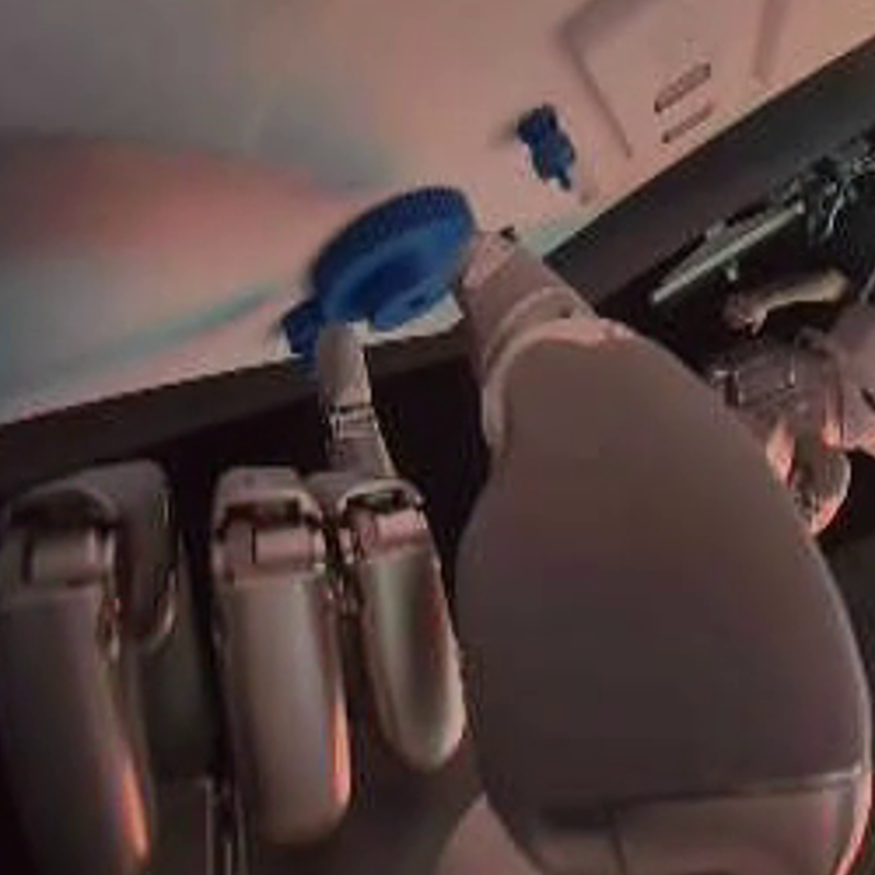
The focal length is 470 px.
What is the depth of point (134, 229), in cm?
8.4
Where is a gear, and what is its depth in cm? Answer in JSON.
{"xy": [386, 260], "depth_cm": 14.8}
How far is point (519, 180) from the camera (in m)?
0.17
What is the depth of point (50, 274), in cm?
7.6
